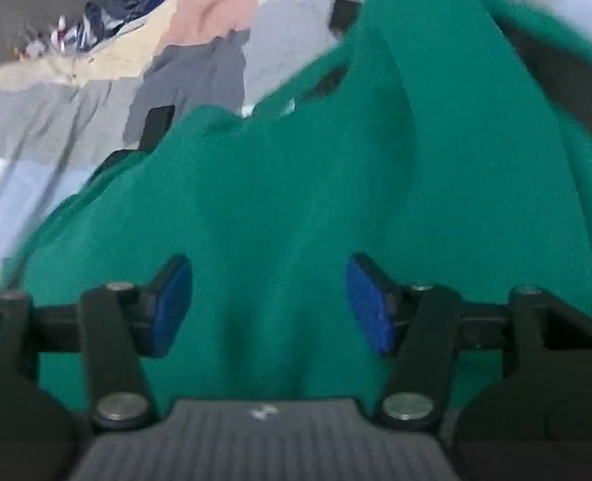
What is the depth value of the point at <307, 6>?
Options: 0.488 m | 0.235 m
0.488 m
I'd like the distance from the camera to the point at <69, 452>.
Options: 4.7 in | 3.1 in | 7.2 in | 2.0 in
2.0 in
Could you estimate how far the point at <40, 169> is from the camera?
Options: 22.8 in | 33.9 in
22.8 in
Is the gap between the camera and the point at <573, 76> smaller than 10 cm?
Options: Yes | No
No
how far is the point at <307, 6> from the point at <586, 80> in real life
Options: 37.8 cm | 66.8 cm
37.8 cm
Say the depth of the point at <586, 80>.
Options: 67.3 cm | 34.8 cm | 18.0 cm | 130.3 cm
18.0 cm
